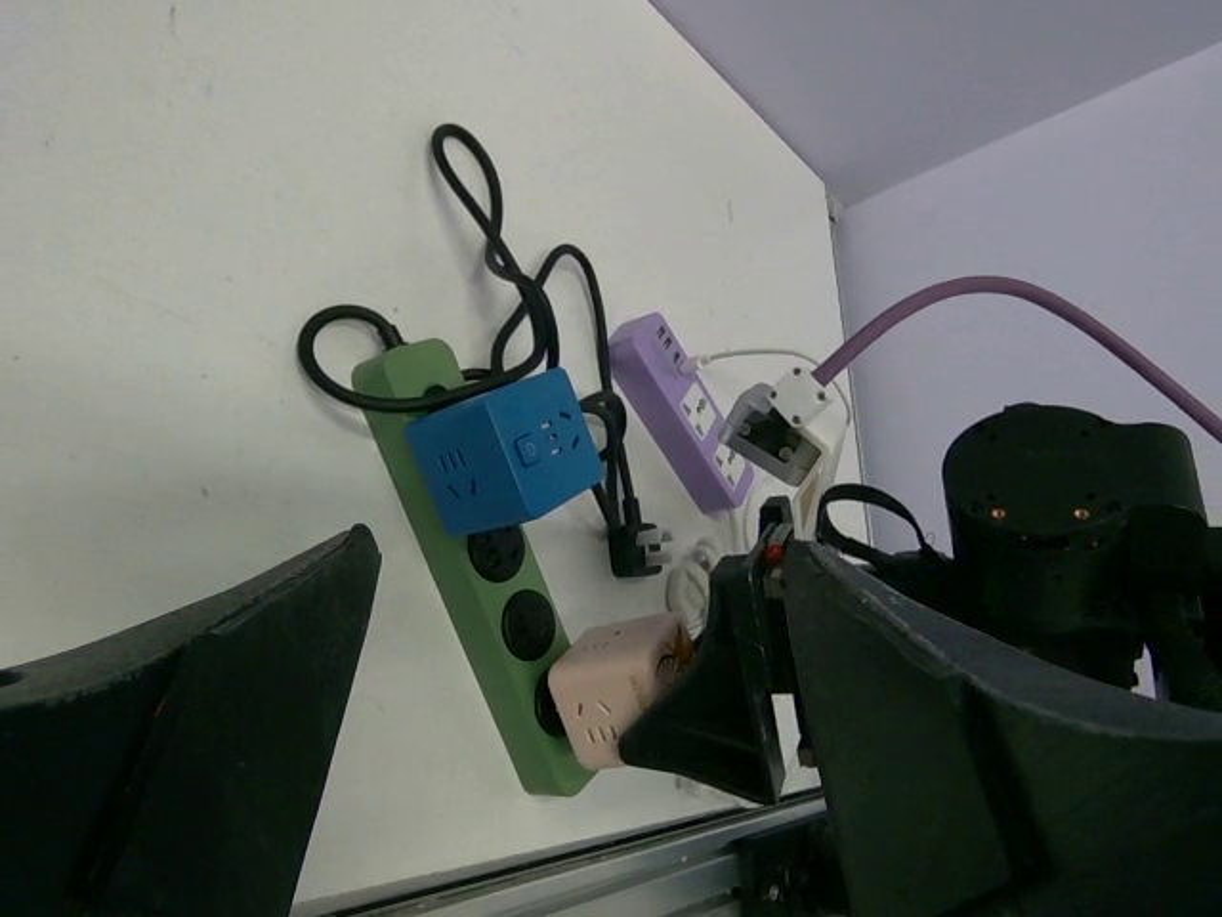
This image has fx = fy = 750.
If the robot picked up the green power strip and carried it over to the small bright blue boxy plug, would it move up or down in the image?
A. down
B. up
B. up
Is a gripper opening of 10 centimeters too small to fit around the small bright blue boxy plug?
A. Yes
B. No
B. No
